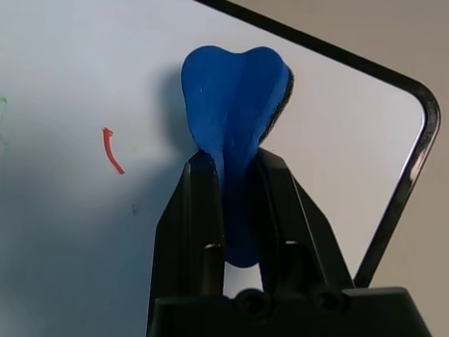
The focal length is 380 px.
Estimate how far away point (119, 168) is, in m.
0.185
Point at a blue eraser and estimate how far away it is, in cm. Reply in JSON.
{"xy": [234, 115], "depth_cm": 13.5}
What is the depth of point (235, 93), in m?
0.138
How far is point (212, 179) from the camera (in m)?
0.109
